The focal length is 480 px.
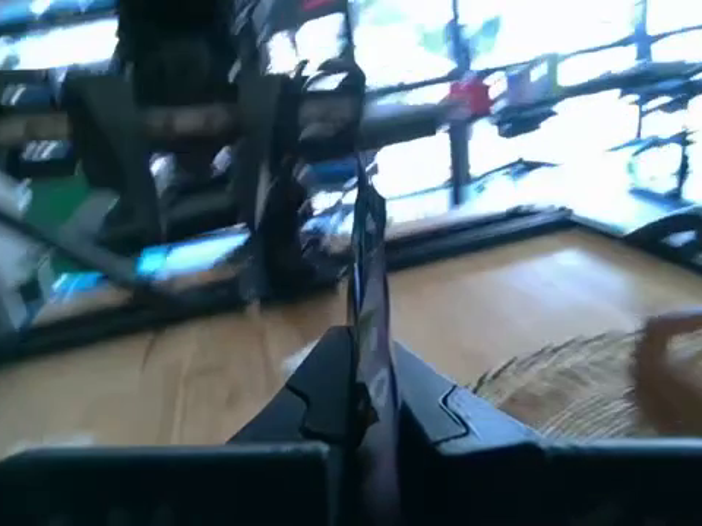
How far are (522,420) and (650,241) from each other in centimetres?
32.4

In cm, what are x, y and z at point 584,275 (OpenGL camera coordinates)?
(24.5, -1.3, -52.1)

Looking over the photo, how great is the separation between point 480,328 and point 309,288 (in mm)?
216

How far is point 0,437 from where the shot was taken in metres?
0.399

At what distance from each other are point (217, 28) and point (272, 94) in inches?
1.80

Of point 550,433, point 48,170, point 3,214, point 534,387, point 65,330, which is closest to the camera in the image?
point 48,170

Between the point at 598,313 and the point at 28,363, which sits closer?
the point at 598,313

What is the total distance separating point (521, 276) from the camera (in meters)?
0.545

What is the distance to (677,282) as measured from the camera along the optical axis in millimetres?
477

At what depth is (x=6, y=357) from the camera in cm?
51.6

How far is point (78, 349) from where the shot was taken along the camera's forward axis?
540mm

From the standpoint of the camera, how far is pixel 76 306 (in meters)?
0.613

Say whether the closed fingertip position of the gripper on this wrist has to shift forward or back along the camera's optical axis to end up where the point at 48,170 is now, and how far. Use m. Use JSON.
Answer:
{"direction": "forward", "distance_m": 0.106}

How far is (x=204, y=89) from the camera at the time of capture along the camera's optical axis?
0.741ft

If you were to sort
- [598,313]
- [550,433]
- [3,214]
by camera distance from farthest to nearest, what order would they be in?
[3,214], [598,313], [550,433]

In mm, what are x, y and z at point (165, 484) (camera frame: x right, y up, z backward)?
(-14, -16, -34)

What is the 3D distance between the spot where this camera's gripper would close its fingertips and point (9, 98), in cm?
19.5

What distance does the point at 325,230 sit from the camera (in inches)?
22.68

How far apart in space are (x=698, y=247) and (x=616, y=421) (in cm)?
29.5

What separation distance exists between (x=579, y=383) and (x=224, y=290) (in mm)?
396

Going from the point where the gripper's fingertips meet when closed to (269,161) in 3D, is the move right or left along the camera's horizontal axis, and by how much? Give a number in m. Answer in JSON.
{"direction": "left", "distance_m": 0.037}

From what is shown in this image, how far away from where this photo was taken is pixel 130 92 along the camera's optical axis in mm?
202

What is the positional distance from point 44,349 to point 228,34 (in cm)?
48.3

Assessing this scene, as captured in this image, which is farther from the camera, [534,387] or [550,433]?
[534,387]

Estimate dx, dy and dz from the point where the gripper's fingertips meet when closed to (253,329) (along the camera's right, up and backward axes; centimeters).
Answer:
(-11.1, -5.5, -41.5)

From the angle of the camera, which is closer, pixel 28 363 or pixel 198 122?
pixel 198 122

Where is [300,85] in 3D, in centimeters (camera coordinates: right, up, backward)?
(-2.5, 8.8, -23.6)
